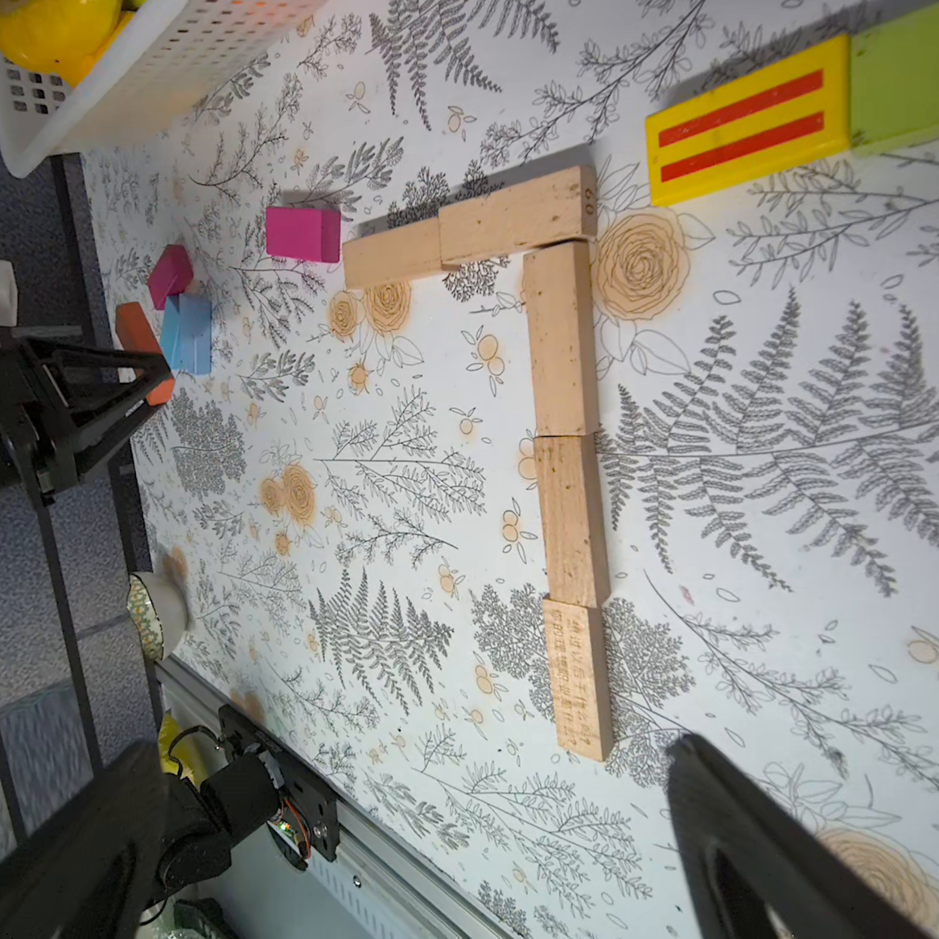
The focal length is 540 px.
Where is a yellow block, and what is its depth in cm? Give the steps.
Pixel: (770, 122)
Edge pixels: (736, 80), (769, 173)
Apparent span = √((769 - 736)² + (173 - 80)²) = 99 px
Actual span ≈ 3.0 cm
Depth = focal length × actual span / apparent span = 540 × 3.0 / 99 = 16.4 cm
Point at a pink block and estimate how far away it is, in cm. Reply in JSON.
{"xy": [303, 229], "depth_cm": 33.7}
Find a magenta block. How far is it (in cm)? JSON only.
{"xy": [170, 280], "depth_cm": 47.8}
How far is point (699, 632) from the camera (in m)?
0.23
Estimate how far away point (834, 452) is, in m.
0.19
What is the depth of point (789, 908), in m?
0.07
